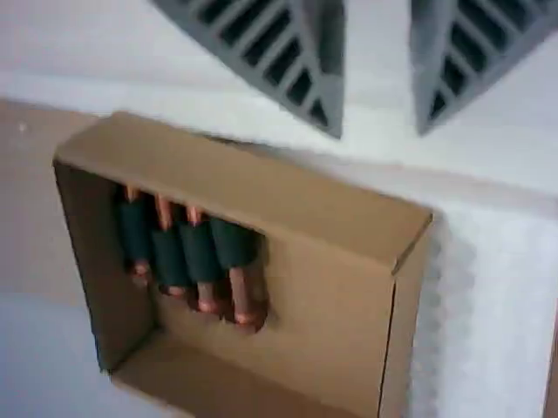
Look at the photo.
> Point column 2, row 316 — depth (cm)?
23.0 centimetres.
